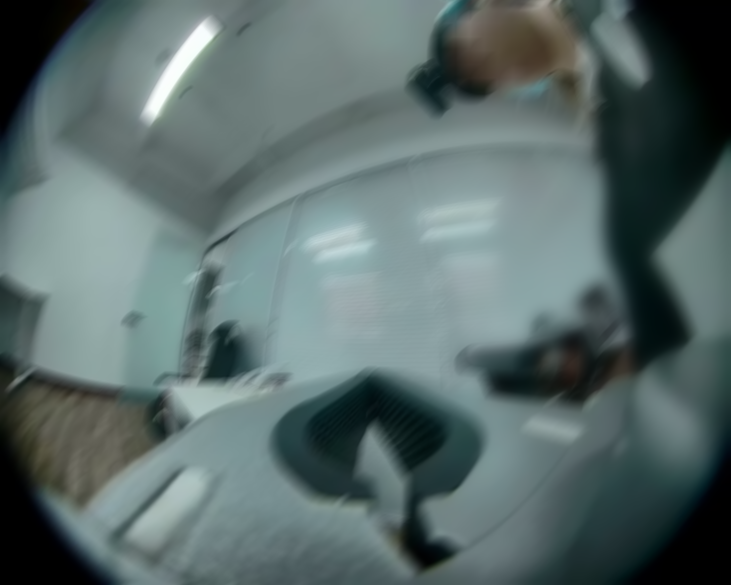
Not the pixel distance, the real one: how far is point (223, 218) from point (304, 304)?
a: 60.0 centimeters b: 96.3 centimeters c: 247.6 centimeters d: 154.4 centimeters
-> c
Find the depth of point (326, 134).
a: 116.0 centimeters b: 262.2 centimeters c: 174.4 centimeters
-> c
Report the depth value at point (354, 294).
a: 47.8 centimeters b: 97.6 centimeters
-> b
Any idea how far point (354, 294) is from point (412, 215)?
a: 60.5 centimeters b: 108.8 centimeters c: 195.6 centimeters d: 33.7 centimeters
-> a
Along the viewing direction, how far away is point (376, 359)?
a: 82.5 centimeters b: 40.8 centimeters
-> a
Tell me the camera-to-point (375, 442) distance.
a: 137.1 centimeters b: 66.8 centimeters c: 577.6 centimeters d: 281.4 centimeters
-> b
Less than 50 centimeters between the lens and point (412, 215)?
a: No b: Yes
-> a
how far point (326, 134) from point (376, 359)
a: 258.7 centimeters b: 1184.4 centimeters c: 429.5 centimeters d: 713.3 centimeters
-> a
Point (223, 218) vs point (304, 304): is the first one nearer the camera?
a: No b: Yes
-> a
